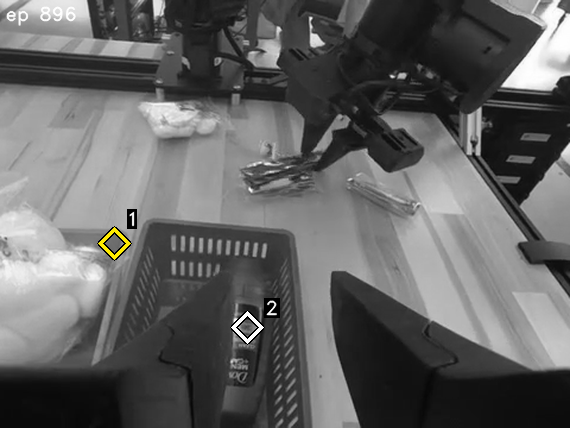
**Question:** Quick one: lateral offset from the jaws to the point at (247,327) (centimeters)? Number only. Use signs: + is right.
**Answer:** -1.4

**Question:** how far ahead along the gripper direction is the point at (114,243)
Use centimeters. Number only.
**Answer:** 15.8

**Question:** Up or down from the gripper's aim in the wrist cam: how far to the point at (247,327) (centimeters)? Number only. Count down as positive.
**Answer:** +9.9

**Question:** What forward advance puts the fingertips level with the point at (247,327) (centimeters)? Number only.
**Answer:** 11.8

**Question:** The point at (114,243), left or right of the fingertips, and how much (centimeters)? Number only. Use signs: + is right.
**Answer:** -11.1

